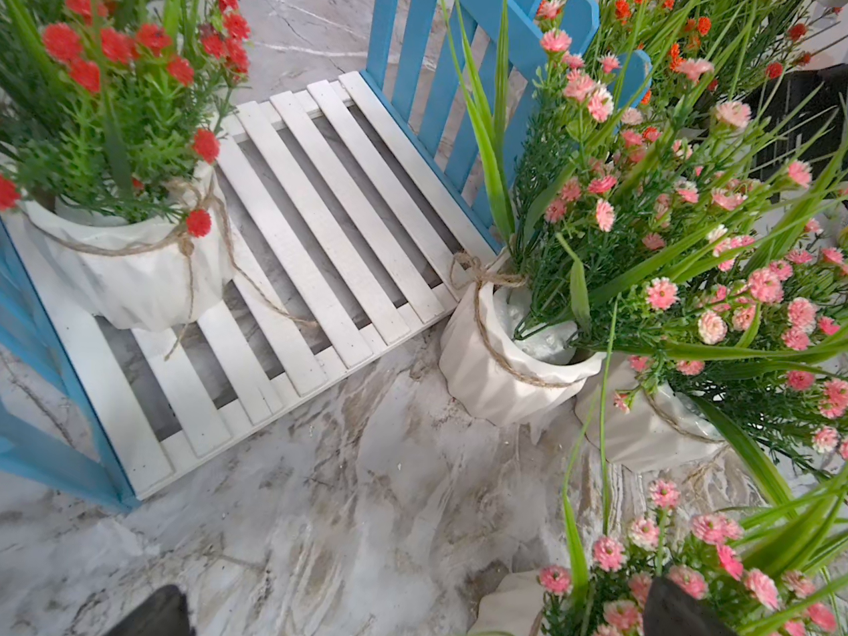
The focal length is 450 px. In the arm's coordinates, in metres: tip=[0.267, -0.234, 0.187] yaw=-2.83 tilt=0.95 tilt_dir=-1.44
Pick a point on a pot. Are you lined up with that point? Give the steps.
Pot: pixel (150, 290)
Where the gripper would land if lowered vertically: (338, 594)
Gap right in the picture ≈ -0.109 m
Gap up in the picture ≈ 0.128 m
Picture right, in the arm's axes = (cos(yaw), sin(yaw)) = (cos(-2.83), sin(-2.83)) = (-0.952, -0.307)
Picture up, in the arm's axes = (-sin(yaw), cos(yaw)) = (0.307, -0.952)
Move = gap right × picture right + gap up × picture up = -0.109 × (-0.952, -0.307) + 0.128 × (0.307, -0.952) = (0.143, -0.088) m
Target = tip + move = (0.267, -0.234) + (0.143, -0.088) = (0.410, -0.322) m
Distance to move = √(0.143² + (-0.088)²) = 0.168 m
Lined up (within 0.02 m)? 0.168 ≥ 0.02, so no
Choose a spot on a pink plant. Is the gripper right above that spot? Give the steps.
Pink plant: pixel (760, 586)
Where the gripper would land if lowered vertically: (338, 594)
Gap right in the picture ≈ 0.113 m
Gap up in the picture ≈ 0.002 m
Picture right, in the arm's axes = (cos(yaw), sin(yaw)) = (cos(-2.83), sin(-2.83)) = (-0.952, -0.307)
Picture up, in the arm's axes = (-sin(yaw), cos(yaw)) = (0.307, -0.952)
Move = gap right × picture right + gap up × picture up = 0.113 × (-0.952, -0.307) + 0.002 × (0.307, -0.952) = (-0.107, -0.037) m
Target = tip + move = (0.267, -0.234) + (-0.107, -0.037) = (0.160, -0.271) m
Distance to move = √((-0.107)² + (-0.037)²) = 0.113 m
Lined up (within 0.02 m)? 0.113 ≥ 0.02, so no
